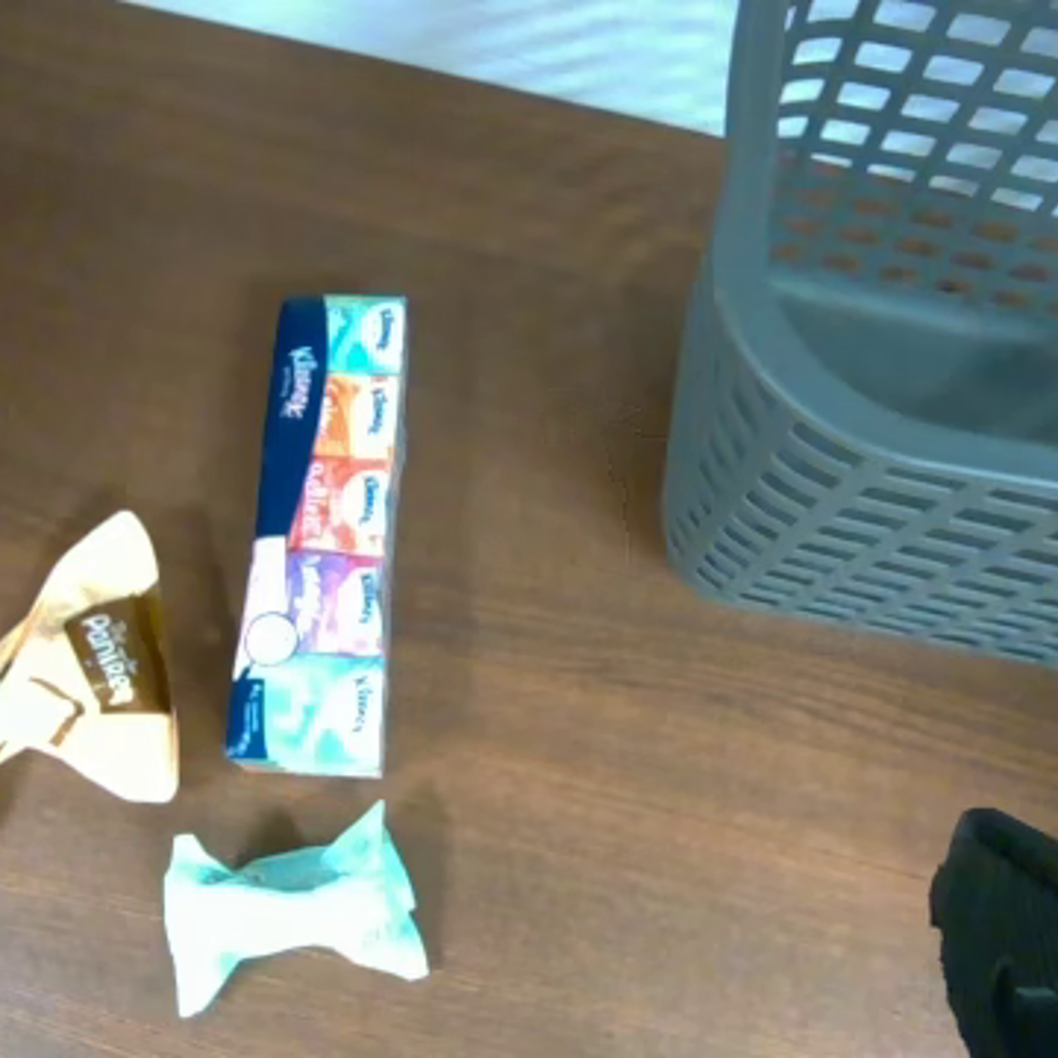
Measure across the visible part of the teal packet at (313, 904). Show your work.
Real size ≈ 11.4 cm
Edges: (165, 928), (409, 889)
Size in the image = sqrt((409 - 165)^2 + (928 - 889)^2) = 247 px
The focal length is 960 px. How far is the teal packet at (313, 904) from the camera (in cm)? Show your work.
Distance from the camera = focal length * real size / size in the image = 960 * 11.4 / 247 = 44.3 cm
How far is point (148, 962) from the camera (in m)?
0.463
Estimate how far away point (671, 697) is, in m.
0.533
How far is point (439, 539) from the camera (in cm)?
55.9
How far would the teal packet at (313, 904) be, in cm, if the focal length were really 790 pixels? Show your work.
Distance from the camera = focal length * real size / size in the image = 790 * 11.4 / 247 = 36.5 cm
